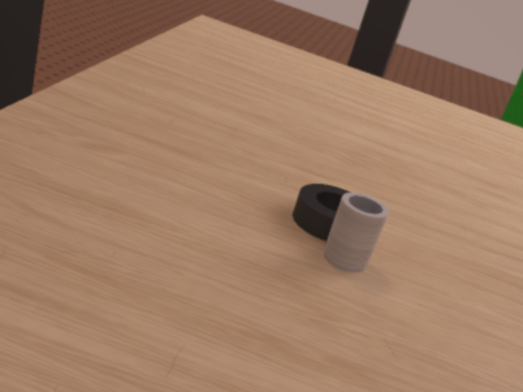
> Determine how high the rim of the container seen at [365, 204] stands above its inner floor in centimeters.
4 centimetres
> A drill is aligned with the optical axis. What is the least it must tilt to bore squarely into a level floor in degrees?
65°
